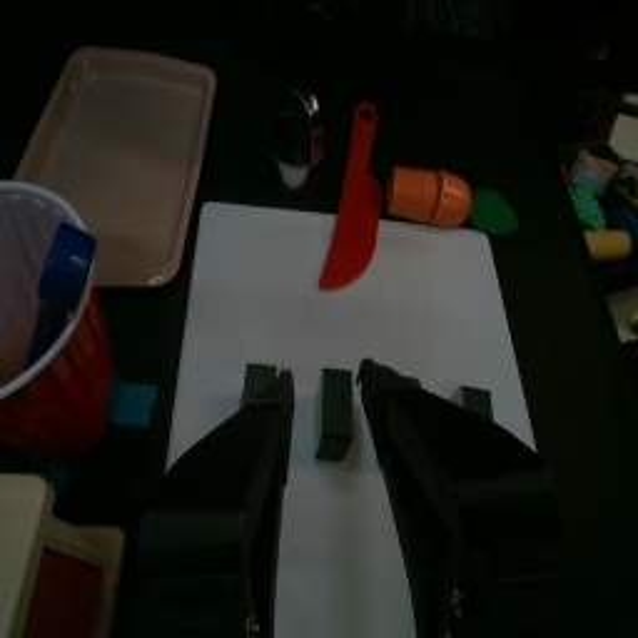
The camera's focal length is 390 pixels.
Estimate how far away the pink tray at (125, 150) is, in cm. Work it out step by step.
Real size ≈ 14.3 cm
Edge pixels: (26, 148), (194, 185)
Apparent size = √((194 − 26)² + (185 − 148)²) = 172 px
Depth = focal length × real size ÷ apparent size = 390 × 14.3 ÷ 172 = 32.4 cm
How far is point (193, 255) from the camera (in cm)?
30.9
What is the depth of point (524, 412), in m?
0.289
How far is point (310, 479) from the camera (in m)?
0.253
